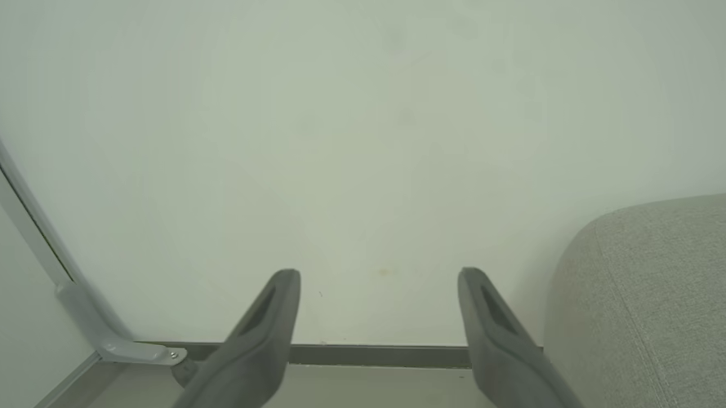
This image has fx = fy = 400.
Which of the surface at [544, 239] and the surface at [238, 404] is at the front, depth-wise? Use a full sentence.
Weighing the surface at [544, 239] against the surface at [238, 404] for camera distance, the nearer is the surface at [238, 404].
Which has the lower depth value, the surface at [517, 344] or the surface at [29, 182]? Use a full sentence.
Depth-wise, of the surface at [517, 344] and the surface at [29, 182], the nearer is the surface at [517, 344].
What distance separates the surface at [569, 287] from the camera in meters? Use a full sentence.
From the viewpoint of this photo, the surface at [569, 287] is 0.387 metres away.
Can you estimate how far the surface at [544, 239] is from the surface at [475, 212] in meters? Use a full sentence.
The 3D distance between the surface at [475, 212] and the surface at [544, 239] comes to 0.100 metres.
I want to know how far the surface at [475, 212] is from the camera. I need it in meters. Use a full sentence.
The surface at [475, 212] appears at a camera distance of 0.537 metres.
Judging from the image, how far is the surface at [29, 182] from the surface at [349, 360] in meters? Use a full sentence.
As the crow flies, the surface at [29, 182] to the surface at [349, 360] is 0.644 metres.
